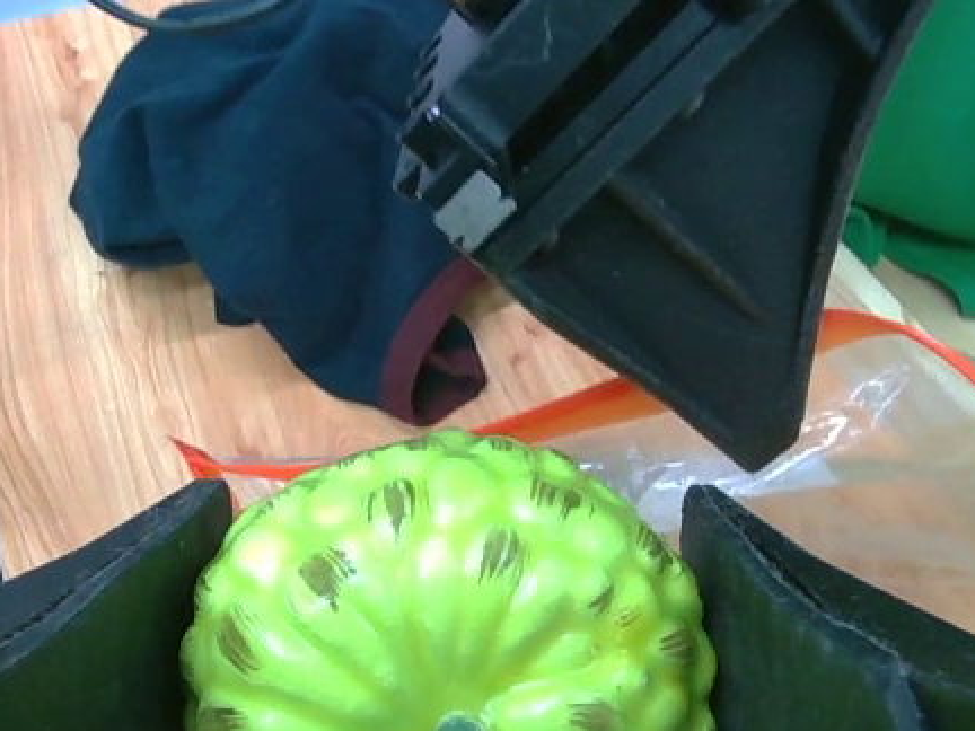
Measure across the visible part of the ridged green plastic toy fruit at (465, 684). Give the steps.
Real size: about 6.4 cm
Opposite edges: (188, 684), (709, 684)
Apparent size = 709 - 188 = 521 px
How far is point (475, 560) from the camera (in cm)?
10.0
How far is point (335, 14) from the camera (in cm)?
41.1
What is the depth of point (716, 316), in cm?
15.6
